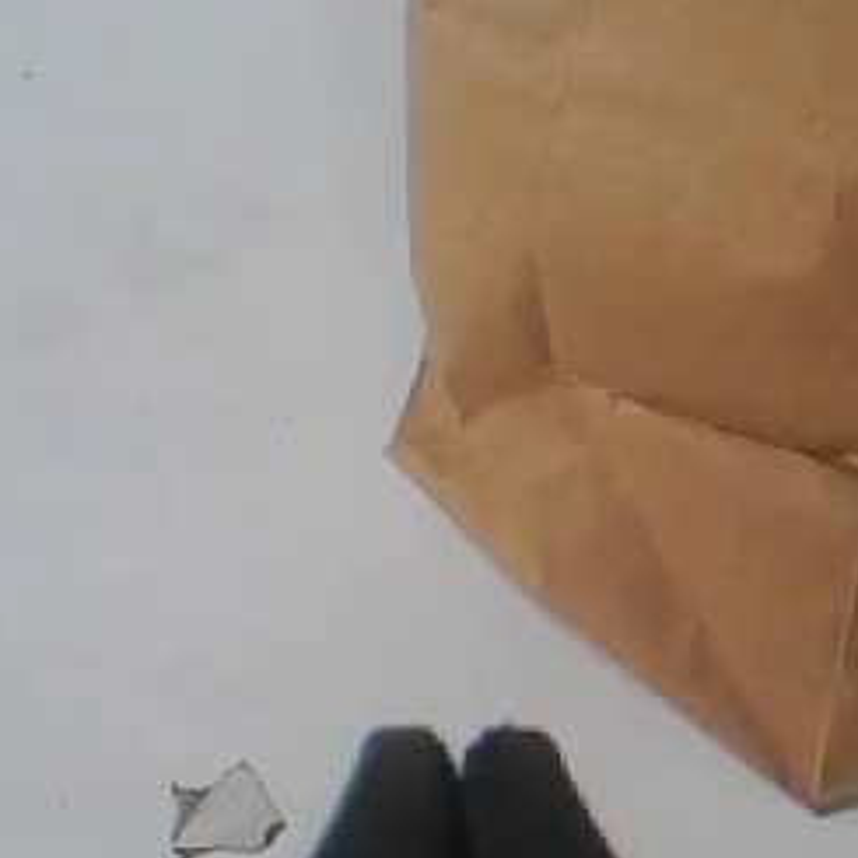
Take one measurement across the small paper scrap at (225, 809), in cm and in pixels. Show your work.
Real size ≈ 1.8 cm
Endpoints: (173, 815), (274, 804)
Size in the image = √((274 − 173)² + (815 − 804)²) = 102 px
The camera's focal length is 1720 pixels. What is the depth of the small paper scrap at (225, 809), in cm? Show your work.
Distance from the camera = focal length × real size / size in the image = 1720 × 1.8 / 102 = 30.4 cm
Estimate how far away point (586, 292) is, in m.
0.309
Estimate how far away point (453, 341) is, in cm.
34.3
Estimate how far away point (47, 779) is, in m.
0.320
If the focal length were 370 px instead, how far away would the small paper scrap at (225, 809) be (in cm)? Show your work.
Distance from the camera = focal length × real size / size in the image = 370 × 1.8 / 102 = 6.5 cm
